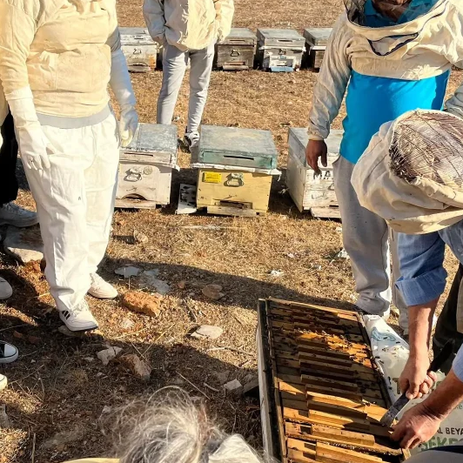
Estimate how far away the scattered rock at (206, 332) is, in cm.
342.6
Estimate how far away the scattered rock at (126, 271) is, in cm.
399.2
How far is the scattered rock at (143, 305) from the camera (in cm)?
359.8
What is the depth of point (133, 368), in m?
3.158
